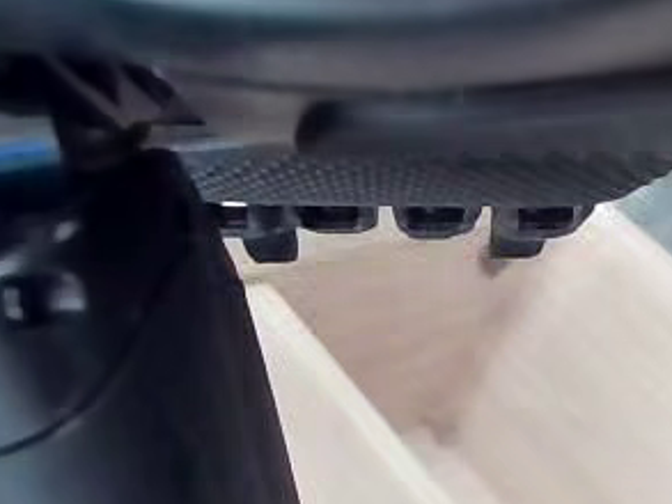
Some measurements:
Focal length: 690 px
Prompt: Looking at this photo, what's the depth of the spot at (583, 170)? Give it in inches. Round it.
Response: Roughly 3 in

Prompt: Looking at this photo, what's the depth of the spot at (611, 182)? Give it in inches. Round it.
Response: Roughly 3 in

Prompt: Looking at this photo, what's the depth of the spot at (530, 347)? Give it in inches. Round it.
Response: Roughly 22 in

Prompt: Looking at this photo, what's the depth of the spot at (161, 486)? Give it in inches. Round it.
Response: Roughly 2 in

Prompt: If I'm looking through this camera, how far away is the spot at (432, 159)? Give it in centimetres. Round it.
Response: Roughly 7 cm

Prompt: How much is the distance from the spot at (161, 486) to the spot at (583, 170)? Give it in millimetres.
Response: Roughly 50 mm

